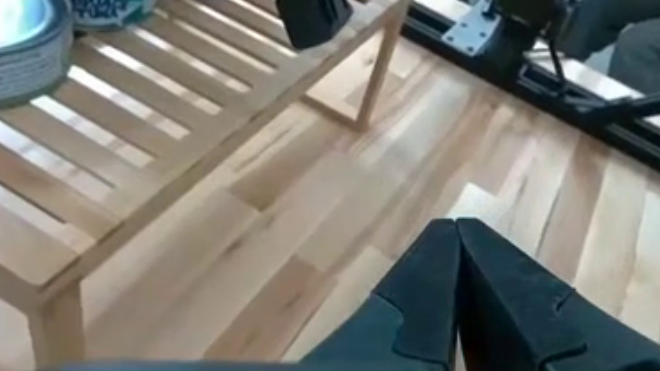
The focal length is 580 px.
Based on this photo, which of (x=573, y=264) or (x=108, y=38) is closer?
(x=108, y=38)

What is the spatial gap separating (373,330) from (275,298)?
0.396 m

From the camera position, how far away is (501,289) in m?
0.074

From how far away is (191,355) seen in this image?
0.410 metres

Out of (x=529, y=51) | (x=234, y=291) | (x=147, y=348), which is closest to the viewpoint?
(x=147, y=348)

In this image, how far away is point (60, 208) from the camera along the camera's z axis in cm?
26.3

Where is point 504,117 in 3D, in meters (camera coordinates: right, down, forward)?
(0.217, -0.084, 0.695)

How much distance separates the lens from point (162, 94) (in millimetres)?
326

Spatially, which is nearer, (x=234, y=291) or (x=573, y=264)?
(x=234, y=291)

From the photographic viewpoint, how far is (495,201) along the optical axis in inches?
22.88

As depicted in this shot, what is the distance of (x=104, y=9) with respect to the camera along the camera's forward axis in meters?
0.343

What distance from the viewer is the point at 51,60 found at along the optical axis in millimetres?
298

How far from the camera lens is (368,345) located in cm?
6.2

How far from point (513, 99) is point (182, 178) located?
21.46 inches

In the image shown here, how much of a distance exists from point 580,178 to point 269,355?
16.32 inches

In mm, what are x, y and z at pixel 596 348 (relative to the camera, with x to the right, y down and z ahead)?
(27, 17, 58)

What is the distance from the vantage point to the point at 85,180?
276 mm

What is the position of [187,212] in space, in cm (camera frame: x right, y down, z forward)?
(-11.4, 2.1, 49.3)

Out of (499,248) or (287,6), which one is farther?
(287,6)

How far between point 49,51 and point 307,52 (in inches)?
5.96

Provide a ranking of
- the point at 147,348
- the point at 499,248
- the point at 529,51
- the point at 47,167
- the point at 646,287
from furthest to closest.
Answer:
the point at 529,51
the point at 646,287
the point at 147,348
the point at 47,167
the point at 499,248

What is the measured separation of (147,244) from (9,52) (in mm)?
213

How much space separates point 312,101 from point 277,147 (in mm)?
85
